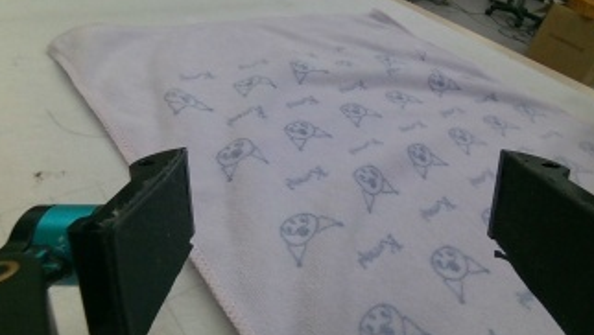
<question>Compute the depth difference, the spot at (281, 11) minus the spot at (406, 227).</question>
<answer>The spot at (281, 11) is 22.0cm farther back.</answer>
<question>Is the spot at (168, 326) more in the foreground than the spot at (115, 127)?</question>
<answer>yes</answer>
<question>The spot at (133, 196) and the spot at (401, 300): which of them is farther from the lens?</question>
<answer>Probably the spot at (401, 300).</answer>
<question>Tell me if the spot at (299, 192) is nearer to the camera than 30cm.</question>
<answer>yes</answer>
